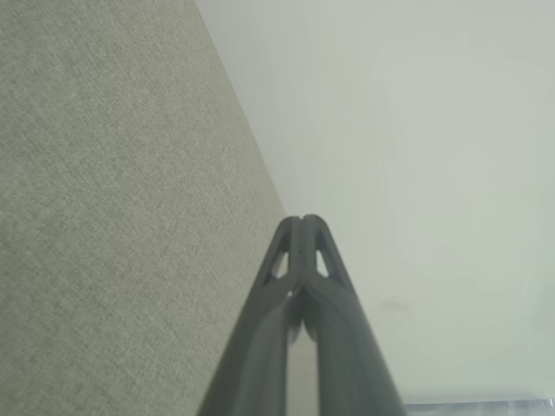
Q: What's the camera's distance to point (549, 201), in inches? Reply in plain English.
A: From where the picture was taken, point (549, 201) is about 26.3 inches away.
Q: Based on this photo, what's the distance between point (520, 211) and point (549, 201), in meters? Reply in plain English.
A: A string stretched from point (520, 211) to point (549, 201) would measure 0.053 meters.
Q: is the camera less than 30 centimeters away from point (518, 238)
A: Nope.
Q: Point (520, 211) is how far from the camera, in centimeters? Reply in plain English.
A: The camera sees point (520, 211) at a depth of 69.1 centimeters.
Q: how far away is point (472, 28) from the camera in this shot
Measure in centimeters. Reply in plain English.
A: Point (472, 28) lies at roughly 51.2 centimeters from the camera.
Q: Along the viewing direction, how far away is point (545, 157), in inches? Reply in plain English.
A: Point (545, 157) lies at roughly 24.2 inches from the camera.
